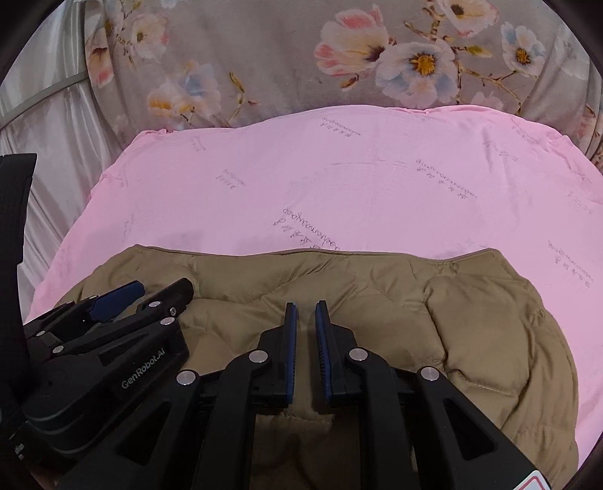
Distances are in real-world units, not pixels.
Operator: Straight-line distance, the spot at pixel (382, 66) to the spot at pixel (118, 325)?
Robot: 62.4 centimeters.
Operator: What's the depth of the spot at pixel (382, 66) in this frame?
Robot: 39.1 centimeters.
Operator: How far is the spot at pixel (278, 383) from the spot at pixel (474, 213)?
Robot: 27.5 centimeters.
Operator: What's the range from the camera to the spot at pixel (118, 325)?
Robot: 7.8 centimeters.
Operator: Is the spot at pixel (186, 218) or the spot at pixel (278, 383) the nearer one?
Robot: The spot at pixel (278, 383).
Operator: What's the straight distance from the spot at pixel (186, 218) over to the spot at pixel (402, 256)?
Robot: 30.8 centimeters.
Operator: Which is farther out, the spot at pixel (402, 256) or the spot at pixel (269, 345)?
Robot: The spot at pixel (402, 256).
